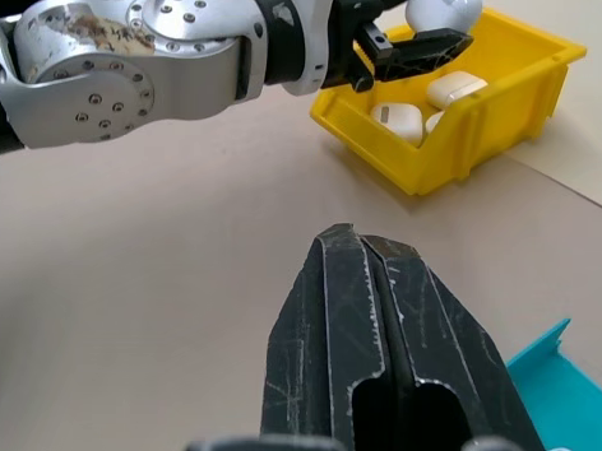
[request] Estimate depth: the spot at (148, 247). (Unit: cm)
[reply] Around 34.2 centimetres.
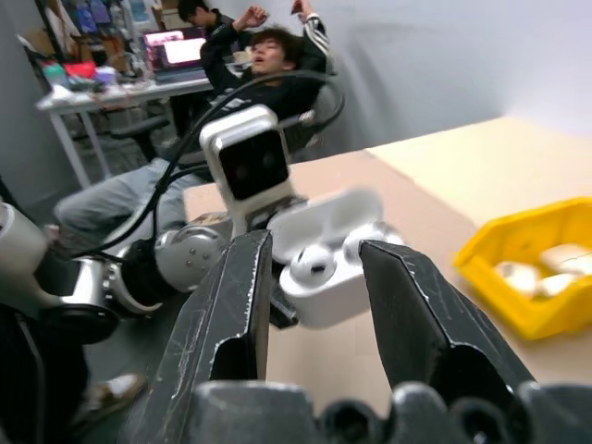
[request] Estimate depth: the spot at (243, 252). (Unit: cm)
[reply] Around 7.6 centimetres.
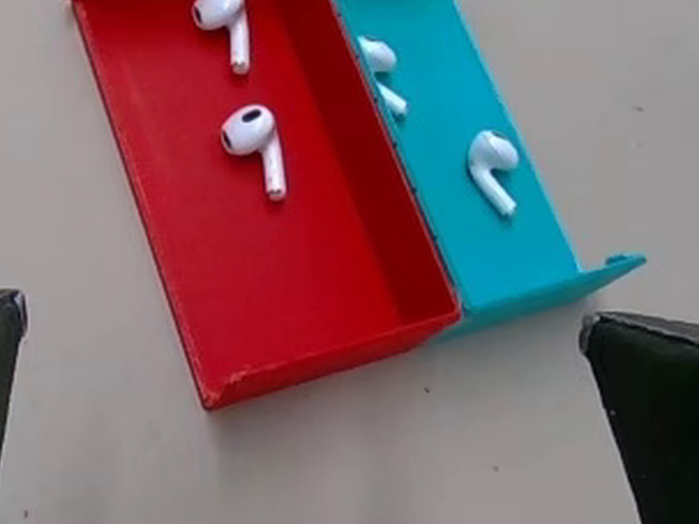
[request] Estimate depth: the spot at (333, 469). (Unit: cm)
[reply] Around 25.9 centimetres.
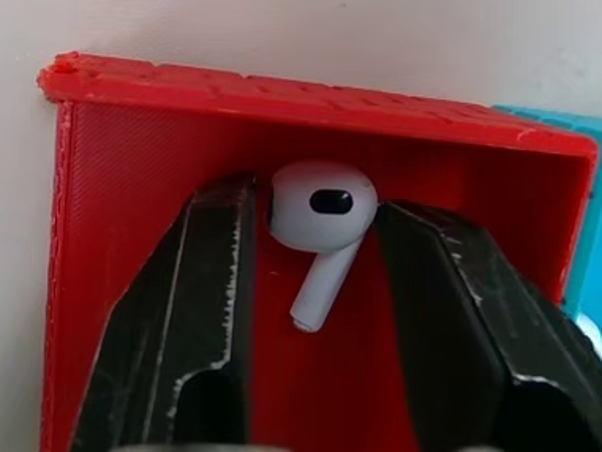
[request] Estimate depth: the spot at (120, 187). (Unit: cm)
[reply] Around 10.0 centimetres.
